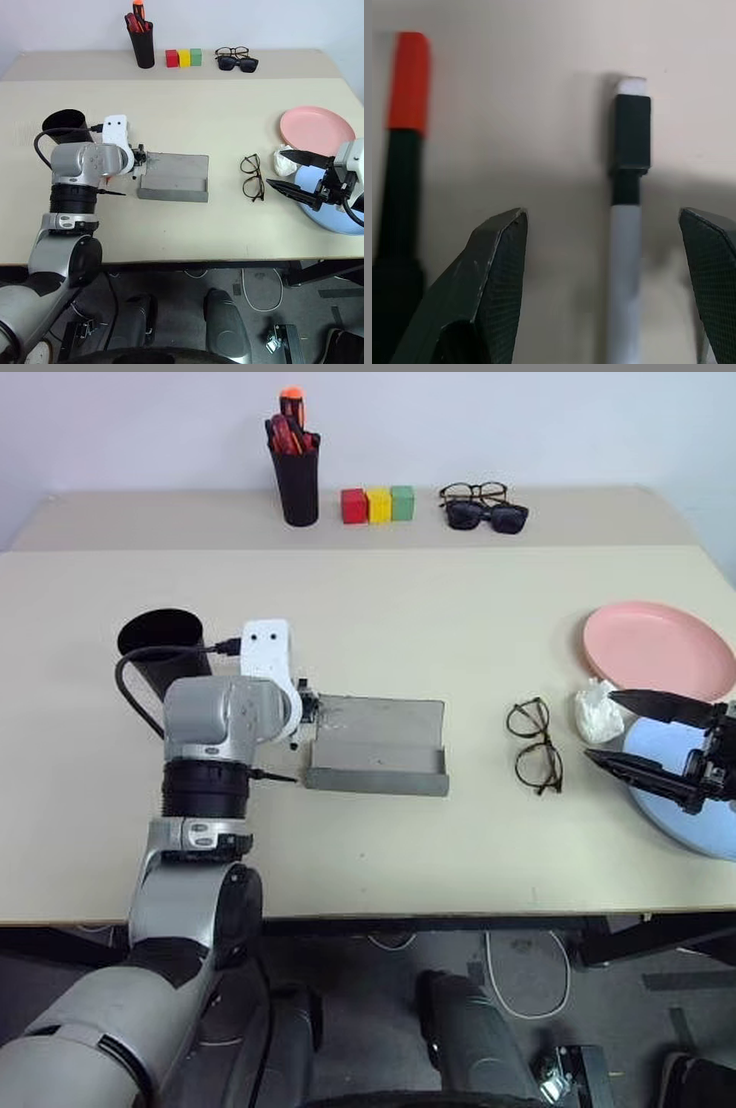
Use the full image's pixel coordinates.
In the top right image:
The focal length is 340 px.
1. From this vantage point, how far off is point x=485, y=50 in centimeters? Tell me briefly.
11.8 cm from the camera.
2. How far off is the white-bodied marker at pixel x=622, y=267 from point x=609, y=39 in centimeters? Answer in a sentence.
I'd say 8.0 cm.
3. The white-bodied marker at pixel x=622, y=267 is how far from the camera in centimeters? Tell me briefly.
10.1 cm.
